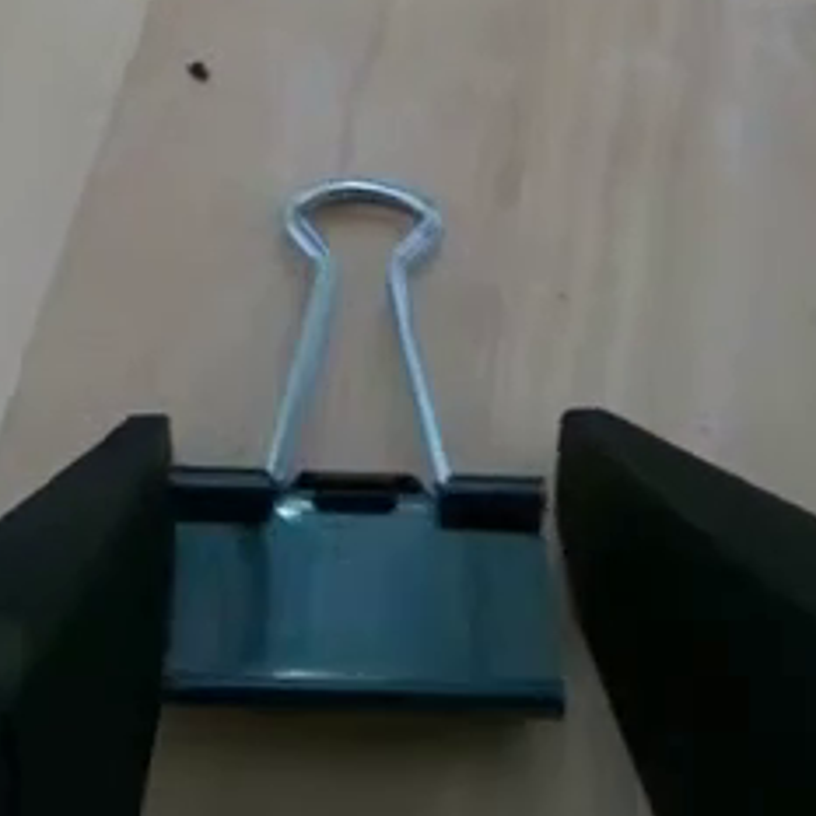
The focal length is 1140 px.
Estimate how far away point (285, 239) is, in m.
0.10
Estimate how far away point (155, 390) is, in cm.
9.2
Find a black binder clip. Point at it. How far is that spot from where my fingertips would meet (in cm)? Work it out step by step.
Where the fingertips would meet: pixel (359, 452), depth ≈ 11.0 cm
Black binder clip: pixel (365, 593), depth ≈ 8.7 cm
Ahead = object depth − fingertip depth = 8.7 − 11.0 = -2.3 cm
Right of the fingertips ≈ -0.1 cm
Down from the fingertips ≈ 0.7 cm
Straight-line distance = √(ahead² + right² + down²) = √((-2.3)² + (-0.1)² + 0.7²) = 2.4 cm
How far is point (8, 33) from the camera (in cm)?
10.5
